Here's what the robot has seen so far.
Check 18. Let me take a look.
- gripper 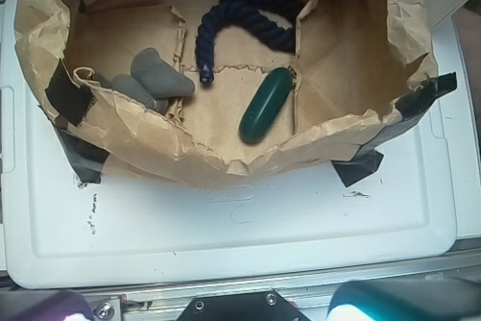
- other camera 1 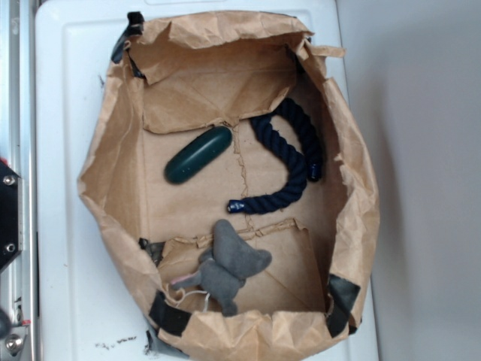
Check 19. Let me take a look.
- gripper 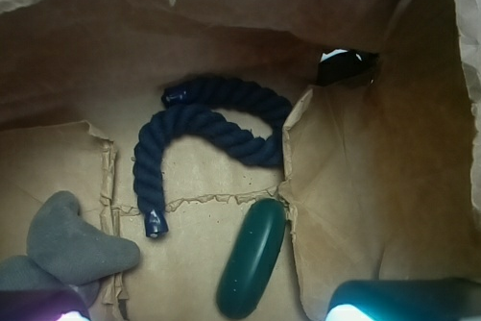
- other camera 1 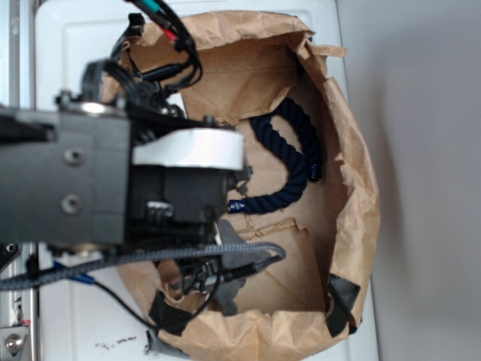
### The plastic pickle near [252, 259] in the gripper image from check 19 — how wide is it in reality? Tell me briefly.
About 2.5 cm.

